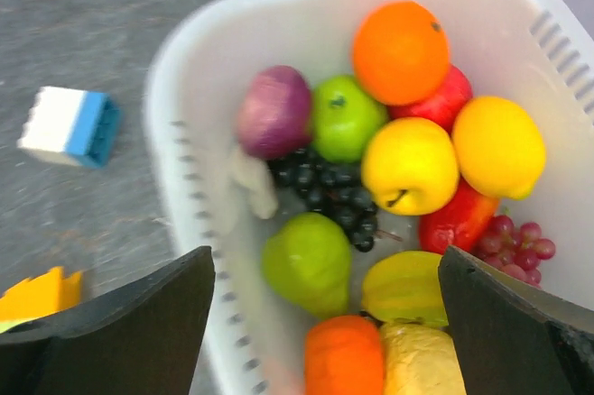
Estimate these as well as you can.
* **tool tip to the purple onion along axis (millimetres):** 145
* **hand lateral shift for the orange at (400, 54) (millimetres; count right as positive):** 52
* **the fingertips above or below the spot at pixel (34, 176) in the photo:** below
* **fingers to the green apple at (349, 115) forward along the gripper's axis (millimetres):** 179
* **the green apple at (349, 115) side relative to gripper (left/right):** right
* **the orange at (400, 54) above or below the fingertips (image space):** above
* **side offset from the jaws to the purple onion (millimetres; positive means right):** -37
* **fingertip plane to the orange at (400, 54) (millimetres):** 185
